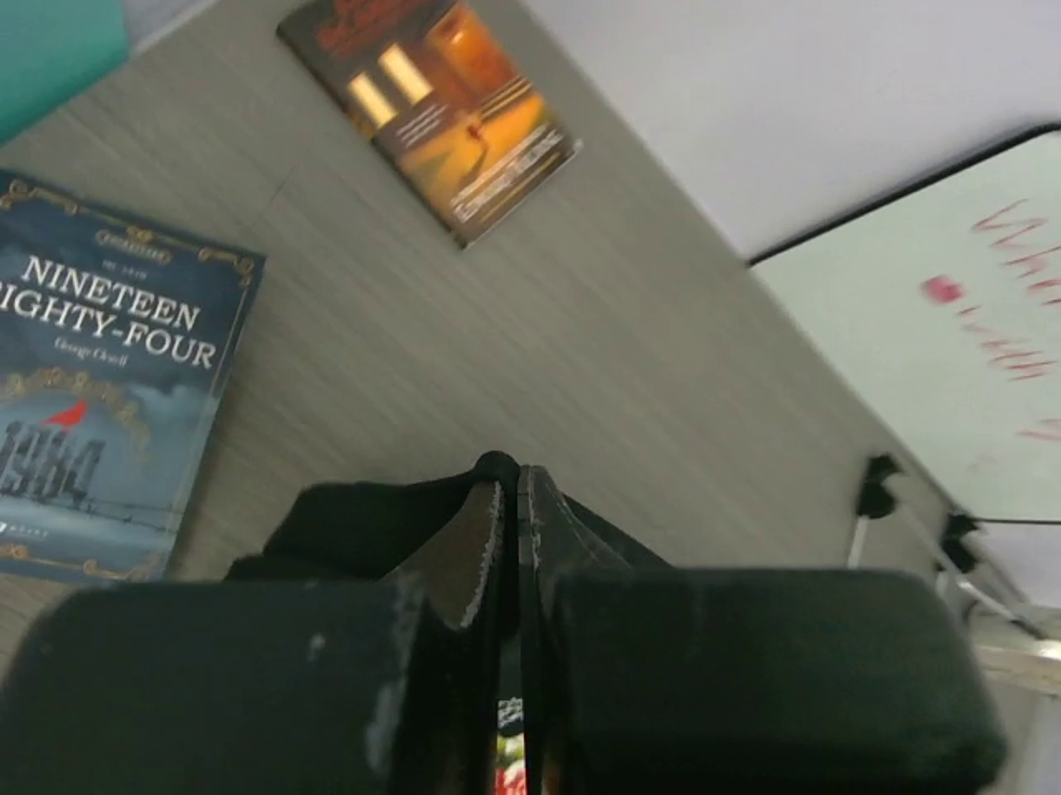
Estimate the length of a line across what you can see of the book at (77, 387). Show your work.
Actual span ≈ 20.5 cm
Endpoints: (17, 572), (133, 216)
Span in the image = √((133 - 17)² + (572 - 216)²) = 374 px
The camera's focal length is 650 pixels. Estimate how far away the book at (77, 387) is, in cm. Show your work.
Distance from the camera = focal length · actual span / span in the image = 650 · 20.5 / 374 = 35.6 cm
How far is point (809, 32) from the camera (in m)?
0.443
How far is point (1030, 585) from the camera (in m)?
0.769
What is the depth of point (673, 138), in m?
0.574
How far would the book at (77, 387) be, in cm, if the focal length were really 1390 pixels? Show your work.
Distance from the camera = focal length · actual span / span in the image = 1390 · 20.5 / 374 = 76.2 cm
